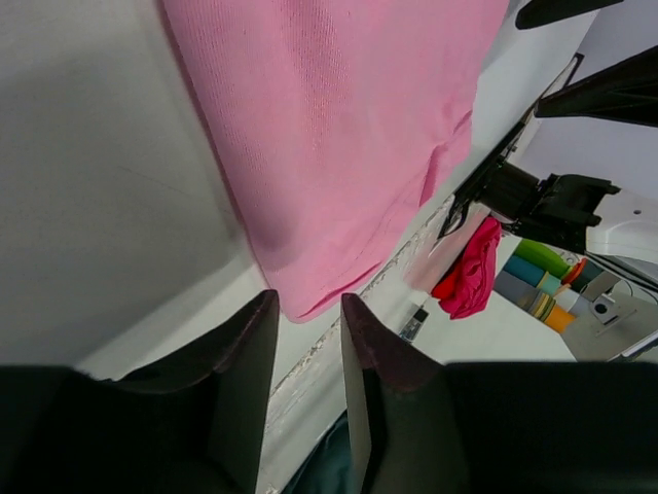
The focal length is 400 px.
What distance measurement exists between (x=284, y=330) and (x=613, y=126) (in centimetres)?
70.0

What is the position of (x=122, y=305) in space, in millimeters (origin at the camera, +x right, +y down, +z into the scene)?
(-60, 15, 119)

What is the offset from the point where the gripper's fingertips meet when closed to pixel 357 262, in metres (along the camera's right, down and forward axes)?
(0.024, -0.011, 0.077)

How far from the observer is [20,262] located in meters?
0.09

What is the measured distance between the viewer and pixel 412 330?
0.95 metres

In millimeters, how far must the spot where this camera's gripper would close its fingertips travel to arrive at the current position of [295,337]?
135

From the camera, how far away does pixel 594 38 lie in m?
0.60

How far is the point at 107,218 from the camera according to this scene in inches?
3.81

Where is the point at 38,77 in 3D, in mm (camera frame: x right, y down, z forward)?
(-49, -30, 68)

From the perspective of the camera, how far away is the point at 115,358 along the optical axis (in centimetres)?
13.1

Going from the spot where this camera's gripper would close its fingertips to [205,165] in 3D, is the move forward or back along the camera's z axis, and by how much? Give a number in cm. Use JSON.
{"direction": "back", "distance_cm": 3.6}

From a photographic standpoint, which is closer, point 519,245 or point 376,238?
point 376,238

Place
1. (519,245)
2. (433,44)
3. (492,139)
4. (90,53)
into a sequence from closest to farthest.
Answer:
(90,53) < (433,44) < (492,139) < (519,245)

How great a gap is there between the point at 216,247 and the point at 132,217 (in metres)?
0.04

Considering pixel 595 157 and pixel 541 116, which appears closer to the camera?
pixel 541 116

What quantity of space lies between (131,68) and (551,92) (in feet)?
2.18

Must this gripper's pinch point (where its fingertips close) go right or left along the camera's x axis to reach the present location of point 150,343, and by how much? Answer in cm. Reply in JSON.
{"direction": "left", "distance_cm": 5.6}

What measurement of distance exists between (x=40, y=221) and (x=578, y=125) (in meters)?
0.82

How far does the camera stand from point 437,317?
2.48 meters

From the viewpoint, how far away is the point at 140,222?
0.348 feet

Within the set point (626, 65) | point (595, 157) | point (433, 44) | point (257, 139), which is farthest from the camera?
point (595, 157)

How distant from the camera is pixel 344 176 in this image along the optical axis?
0.565 ft

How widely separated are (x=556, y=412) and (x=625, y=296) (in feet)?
3.33

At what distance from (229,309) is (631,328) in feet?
2.95

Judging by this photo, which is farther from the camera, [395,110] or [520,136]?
[520,136]

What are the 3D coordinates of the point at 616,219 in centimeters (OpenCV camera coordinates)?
(30.6, -3.5, 41.7)

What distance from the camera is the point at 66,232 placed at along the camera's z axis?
0.09 meters
